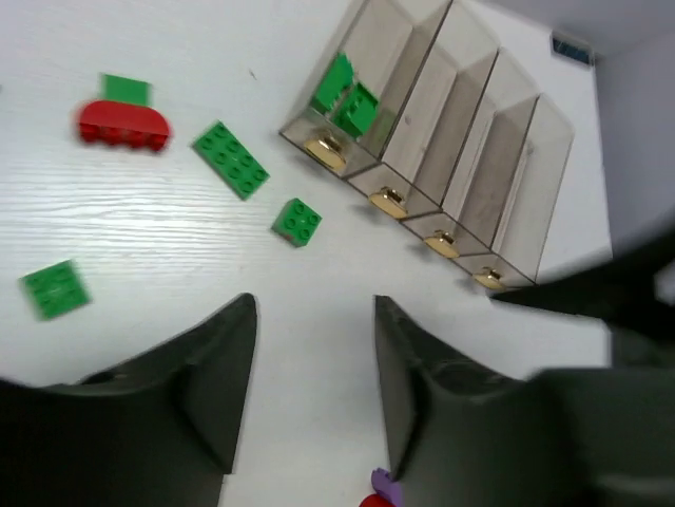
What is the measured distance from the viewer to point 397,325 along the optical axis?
0.359ft

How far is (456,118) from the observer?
459 millimetres

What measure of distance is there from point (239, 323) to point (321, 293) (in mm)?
276

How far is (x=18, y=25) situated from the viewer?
0.293 metres

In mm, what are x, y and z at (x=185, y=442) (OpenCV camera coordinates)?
(-27, 35, 77)

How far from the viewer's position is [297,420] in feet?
1.228

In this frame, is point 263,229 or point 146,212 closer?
point 146,212

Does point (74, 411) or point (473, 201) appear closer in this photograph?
point (74, 411)

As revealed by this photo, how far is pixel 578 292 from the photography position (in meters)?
0.248

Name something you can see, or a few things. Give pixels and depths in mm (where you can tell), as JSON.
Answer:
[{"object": "long green brick", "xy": [230, 158], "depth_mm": 351}, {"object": "containers", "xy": [463, 148]}, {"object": "small green brick", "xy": [297, 222], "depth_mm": 368}, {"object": "red brick", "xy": [124, 120], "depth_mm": 293}]

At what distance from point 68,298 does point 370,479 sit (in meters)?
0.317

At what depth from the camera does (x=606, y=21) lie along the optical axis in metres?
0.611

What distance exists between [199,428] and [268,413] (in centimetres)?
29.5

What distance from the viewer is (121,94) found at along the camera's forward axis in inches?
11.55

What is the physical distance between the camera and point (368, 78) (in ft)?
1.451

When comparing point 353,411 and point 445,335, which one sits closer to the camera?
point 353,411

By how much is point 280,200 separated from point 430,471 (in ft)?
1.091

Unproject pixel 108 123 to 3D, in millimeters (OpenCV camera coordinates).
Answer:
(-155, -94, 287)
